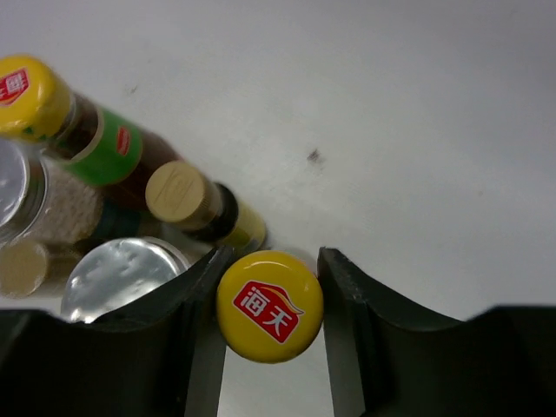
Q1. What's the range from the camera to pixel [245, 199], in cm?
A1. 30.2

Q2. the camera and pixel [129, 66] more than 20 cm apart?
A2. yes

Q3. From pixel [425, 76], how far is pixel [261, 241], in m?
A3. 0.210

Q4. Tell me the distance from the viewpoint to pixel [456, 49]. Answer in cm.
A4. 30.9

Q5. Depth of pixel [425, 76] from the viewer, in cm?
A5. 30.7

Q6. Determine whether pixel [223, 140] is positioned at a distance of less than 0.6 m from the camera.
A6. yes

